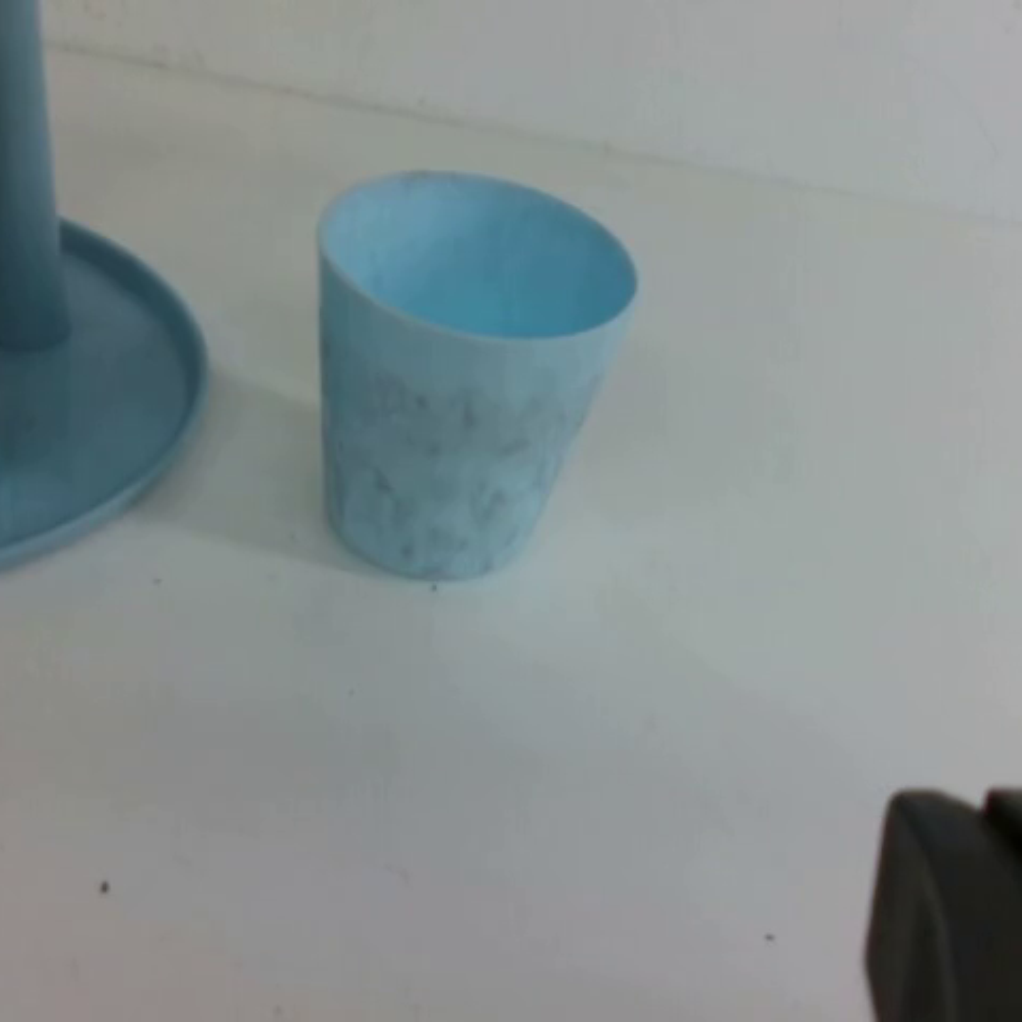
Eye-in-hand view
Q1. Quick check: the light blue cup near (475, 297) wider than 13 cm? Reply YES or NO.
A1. NO

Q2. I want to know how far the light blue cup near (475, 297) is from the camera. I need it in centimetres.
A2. Around 35.3 cm

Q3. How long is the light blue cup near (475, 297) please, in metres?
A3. Around 0.104 m

